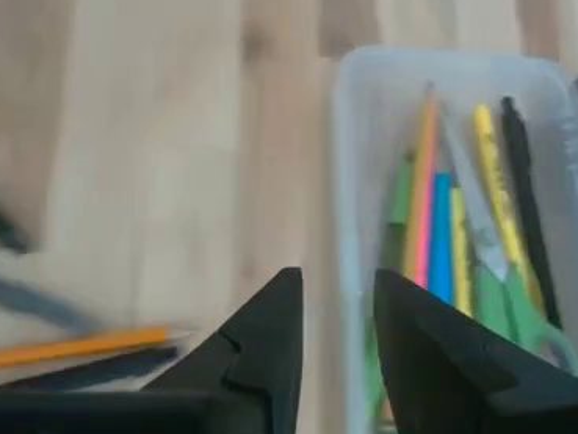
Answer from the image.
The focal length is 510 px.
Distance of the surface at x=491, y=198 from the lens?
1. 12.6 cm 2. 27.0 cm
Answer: 2
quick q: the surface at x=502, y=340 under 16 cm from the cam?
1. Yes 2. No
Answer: 1
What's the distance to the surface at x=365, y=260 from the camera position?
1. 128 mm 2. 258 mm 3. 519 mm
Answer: 2
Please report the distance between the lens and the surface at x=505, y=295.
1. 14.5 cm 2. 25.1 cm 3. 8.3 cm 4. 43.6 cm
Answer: 2
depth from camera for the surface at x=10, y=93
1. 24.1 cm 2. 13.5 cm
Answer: 1
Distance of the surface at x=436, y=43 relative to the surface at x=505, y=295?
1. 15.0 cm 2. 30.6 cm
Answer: 1
